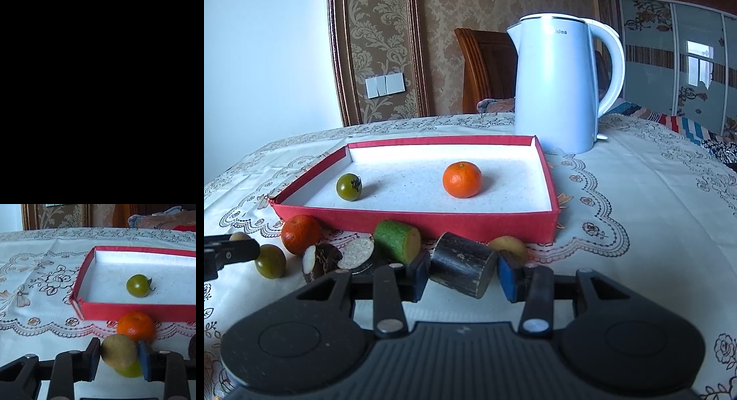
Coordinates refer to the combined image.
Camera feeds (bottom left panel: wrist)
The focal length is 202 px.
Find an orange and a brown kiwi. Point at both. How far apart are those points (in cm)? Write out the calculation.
Orange: pixel (136, 326), depth ≈ 21.2 cm
Brown kiwi: pixel (117, 354), depth ≈ 14.0 cm
Gap across the image ≈ 2.1 cm
Depth gap = 21.2 - 14.0 = 7.2 cm
Distance = √(gap across the image² + depth gap²) = √(2.1² + 7.2²) = 7.5 cm
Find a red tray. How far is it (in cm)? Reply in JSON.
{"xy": [175, 311], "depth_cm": 24.8}
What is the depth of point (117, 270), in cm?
38.6
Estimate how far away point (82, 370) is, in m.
0.101
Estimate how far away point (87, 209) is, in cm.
110.4
